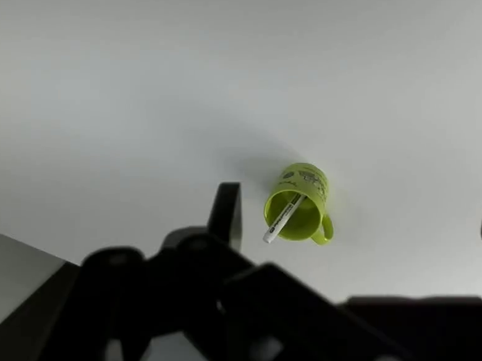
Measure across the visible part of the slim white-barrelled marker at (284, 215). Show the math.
True span ~ 9.0 cm
Opposite edges: (265, 241), (302, 193)
Span in the image = sqrt((302 - 265)**2 + (241 - 193)**2) = 61 px
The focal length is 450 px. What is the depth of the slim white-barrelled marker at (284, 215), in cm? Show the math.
Distance = focal length * true span / span in the image = 450 * 9.0 / 61 = 66.4 cm
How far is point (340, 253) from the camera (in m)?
0.771
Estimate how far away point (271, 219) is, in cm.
67.5
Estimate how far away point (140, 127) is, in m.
0.761
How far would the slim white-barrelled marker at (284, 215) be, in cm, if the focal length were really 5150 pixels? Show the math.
Distance = focal length * true span / span in the image = 5150 * 9.0 / 61 = 759.8 cm
